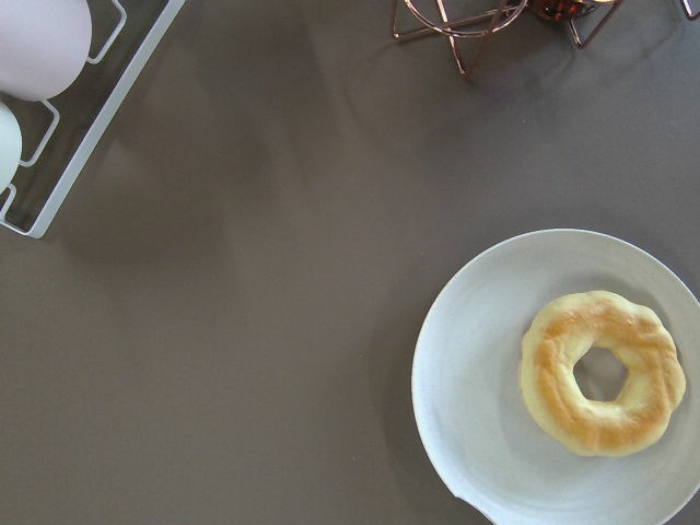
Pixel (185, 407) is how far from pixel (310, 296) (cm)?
11.1 cm
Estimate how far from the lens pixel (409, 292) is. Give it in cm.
35.1 cm
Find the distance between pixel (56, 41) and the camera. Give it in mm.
283 mm
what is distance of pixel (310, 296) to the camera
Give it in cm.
35.0 cm
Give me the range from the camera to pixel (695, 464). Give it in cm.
31.7 cm
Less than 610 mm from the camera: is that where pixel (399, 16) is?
yes
